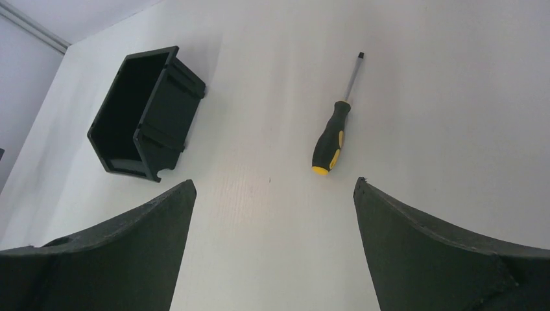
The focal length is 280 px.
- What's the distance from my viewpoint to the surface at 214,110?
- 39.5 centimeters.
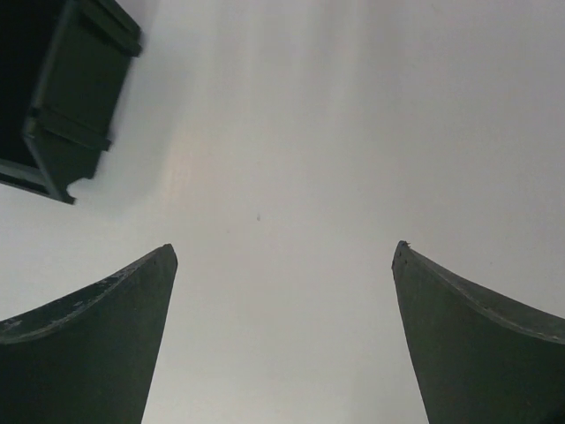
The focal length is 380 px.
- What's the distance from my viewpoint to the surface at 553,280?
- 23.7 centimeters.
